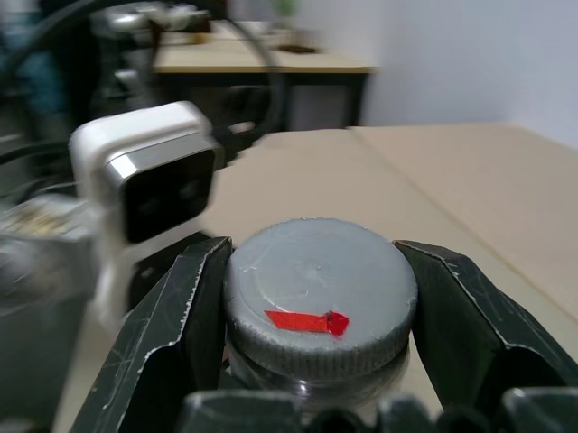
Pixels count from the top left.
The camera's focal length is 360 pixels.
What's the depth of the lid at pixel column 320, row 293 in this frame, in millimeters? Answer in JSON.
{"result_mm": 80}
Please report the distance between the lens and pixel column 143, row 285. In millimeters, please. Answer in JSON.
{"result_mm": 155}
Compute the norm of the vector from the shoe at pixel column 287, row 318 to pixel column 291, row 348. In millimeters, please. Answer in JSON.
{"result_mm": null}
